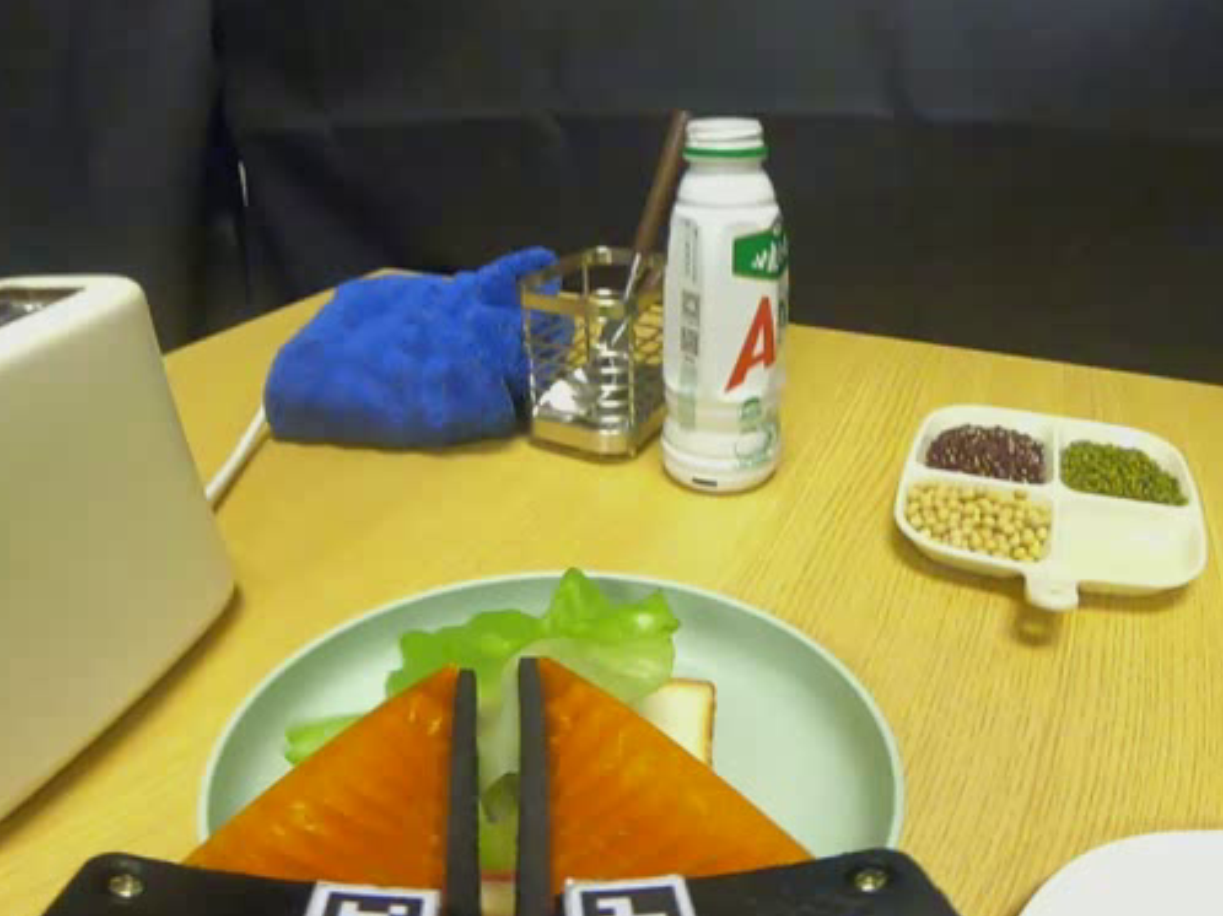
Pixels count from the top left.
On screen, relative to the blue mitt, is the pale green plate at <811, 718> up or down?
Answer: Down.
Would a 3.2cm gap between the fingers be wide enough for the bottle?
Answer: No.
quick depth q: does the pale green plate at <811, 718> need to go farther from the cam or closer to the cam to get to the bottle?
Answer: Farther.
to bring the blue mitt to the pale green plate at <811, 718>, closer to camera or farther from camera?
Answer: Closer.
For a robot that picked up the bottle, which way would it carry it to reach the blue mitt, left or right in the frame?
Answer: Left.
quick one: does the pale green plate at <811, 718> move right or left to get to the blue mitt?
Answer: Left.
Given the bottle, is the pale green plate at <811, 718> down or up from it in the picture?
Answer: Down.
